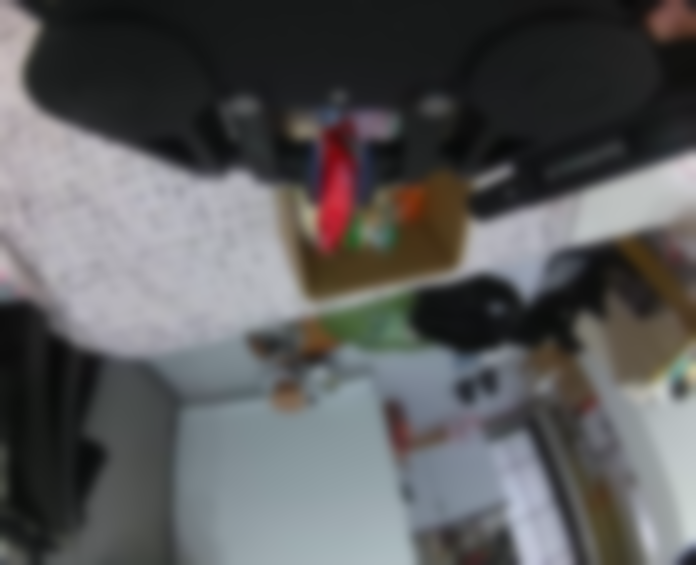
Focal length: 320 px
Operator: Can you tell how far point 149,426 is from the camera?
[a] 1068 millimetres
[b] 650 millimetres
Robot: a
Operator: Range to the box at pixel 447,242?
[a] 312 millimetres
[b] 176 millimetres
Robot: a
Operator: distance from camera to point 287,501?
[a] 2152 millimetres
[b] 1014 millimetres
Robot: b
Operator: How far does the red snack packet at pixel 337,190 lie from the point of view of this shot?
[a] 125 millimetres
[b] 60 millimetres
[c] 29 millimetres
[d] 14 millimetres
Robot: a
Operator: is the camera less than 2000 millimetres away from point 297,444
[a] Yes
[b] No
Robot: a
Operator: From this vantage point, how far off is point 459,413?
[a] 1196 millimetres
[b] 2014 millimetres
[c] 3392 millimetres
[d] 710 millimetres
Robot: b
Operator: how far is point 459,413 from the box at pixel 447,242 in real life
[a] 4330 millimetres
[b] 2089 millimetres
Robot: b
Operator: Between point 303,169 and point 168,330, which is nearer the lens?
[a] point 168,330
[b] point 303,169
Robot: b
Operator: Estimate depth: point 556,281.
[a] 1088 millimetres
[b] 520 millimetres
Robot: a
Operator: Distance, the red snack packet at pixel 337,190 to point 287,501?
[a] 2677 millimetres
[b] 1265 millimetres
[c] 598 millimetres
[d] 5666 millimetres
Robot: b
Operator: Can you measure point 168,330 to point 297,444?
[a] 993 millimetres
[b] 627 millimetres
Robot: a
